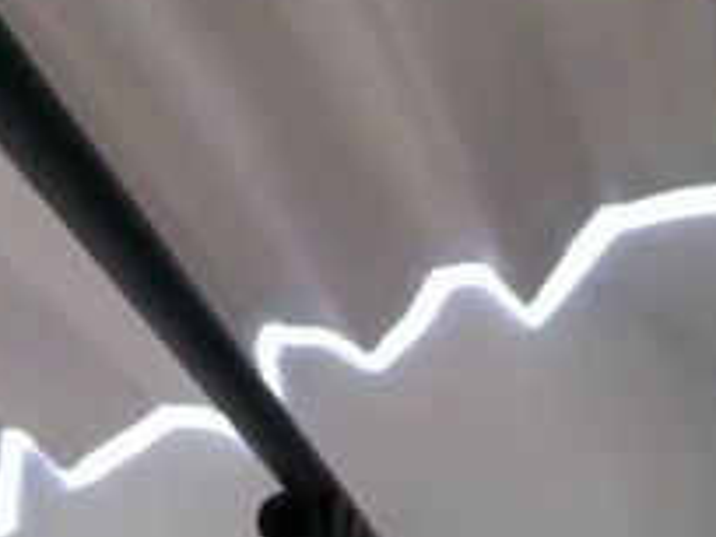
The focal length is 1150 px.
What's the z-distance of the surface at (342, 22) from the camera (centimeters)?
99.4

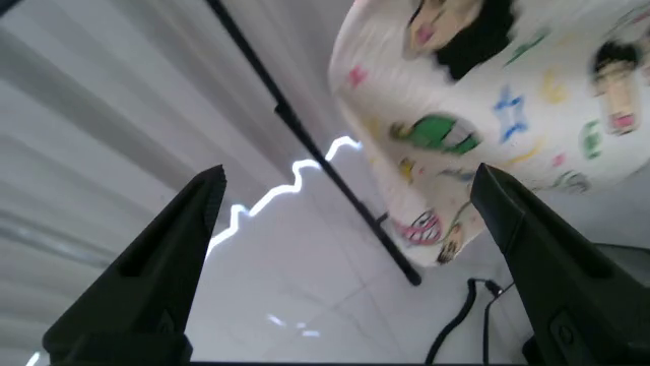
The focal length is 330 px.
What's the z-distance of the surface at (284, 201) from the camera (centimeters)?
150.1

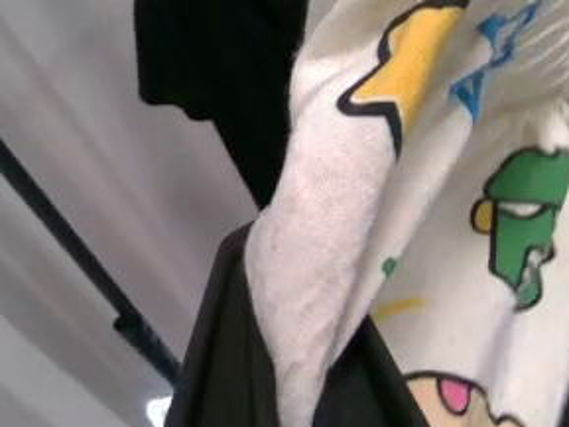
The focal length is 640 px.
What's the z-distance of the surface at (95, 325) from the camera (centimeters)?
134.1

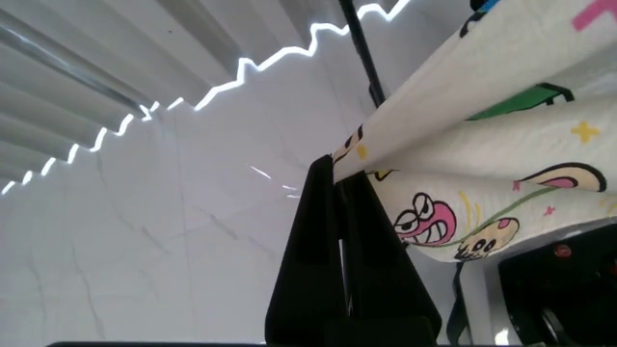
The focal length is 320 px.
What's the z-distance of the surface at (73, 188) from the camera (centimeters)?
161.2

